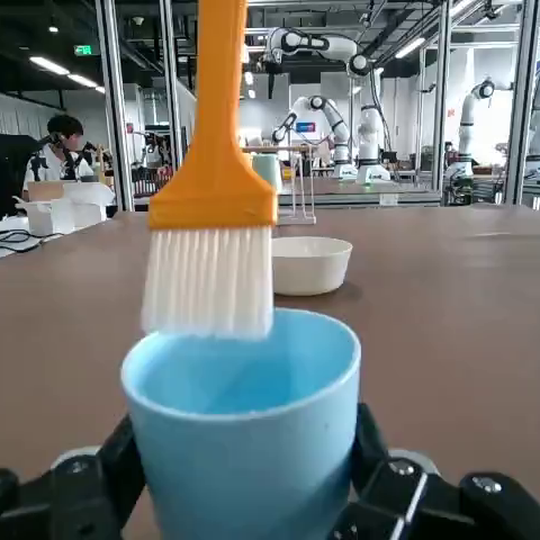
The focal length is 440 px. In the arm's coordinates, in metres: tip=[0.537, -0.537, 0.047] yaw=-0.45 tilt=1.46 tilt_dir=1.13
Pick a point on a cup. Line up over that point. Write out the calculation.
Cup: pixel (243, 432)
Spot straight below the gripper: (254, 417)
Gap right in the picture: about 0.002 m
Gap up in the picture: about -0.050 m
Picture right, in the arm's axes = (cos(yaw), sin(yaw)) = (cos(-0.45), sin(-0.45)) = (0.900, -0.435)
Picture up, in the arm's axes = (-sin(yaw), cos(yaw)) = (0.435, 0.900)
Move = gap right * picture right + gap up * picture up = 0.002 * (0.900, -0.435) + (-0.050) * (0.435, 0.900) = (-0.020, -0.046) m
Goal = tip + move = (0.537, -0.537) + (-0.020, -0.046) = (0.517, -0.583) m
Length of the move = sqrt((-0.020)^2 + (-0.046)^2) = 0.050 m
Lined up to begin with (within 0.02 m)? 0.050 >= 0.02, so no
